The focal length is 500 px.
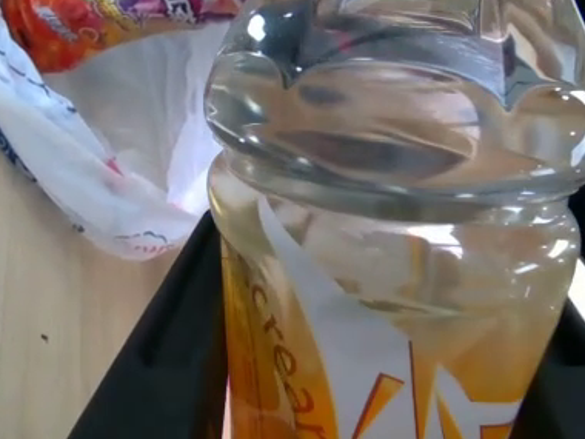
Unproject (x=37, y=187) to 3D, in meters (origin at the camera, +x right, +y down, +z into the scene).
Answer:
(-0.163, -0.020, 0.327)

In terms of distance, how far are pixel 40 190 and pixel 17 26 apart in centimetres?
12.8

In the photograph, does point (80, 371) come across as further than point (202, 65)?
No

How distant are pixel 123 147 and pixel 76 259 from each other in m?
0.177

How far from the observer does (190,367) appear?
7.9 centimetres

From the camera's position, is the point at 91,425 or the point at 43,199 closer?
the point at 91,425

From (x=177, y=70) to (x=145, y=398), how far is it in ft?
1.471

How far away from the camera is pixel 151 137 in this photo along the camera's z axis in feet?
1.657

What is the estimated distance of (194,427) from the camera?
7.1cm

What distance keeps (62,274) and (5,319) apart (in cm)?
7.8

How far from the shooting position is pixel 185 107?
0.483 metres

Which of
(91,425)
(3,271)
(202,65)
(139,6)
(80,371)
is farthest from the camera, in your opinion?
(202,65)

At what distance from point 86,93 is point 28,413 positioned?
0.317m

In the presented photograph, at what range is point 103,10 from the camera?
37.3cm

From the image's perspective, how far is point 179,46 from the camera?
473mm

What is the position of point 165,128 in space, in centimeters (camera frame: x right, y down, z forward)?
(-12.3, -8.8, 49.4)

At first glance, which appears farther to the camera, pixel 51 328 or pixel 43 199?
pixel 43 199

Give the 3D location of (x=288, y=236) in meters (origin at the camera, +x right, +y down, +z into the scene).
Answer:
(-0.001, 0.003, 0.078)

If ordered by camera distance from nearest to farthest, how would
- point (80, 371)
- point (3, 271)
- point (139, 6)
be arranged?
point (3, 271) < point (80, 371) < point (139, 6)

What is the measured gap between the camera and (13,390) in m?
0.233

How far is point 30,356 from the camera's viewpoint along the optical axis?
0.840ft

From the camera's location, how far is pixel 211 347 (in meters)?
0.085

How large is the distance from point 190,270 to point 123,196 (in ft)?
0.795
